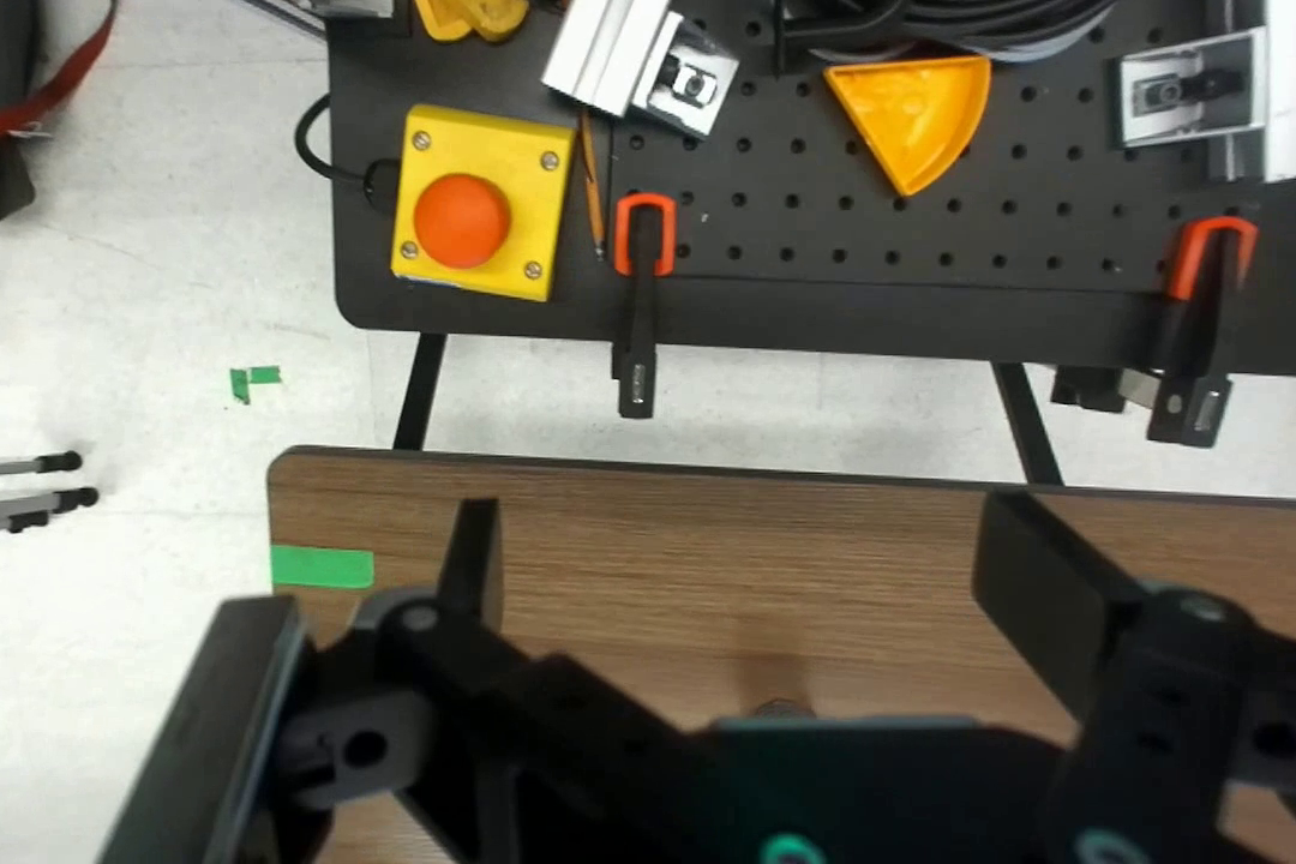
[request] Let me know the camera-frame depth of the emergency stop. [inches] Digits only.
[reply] 14
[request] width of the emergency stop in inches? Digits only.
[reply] 3
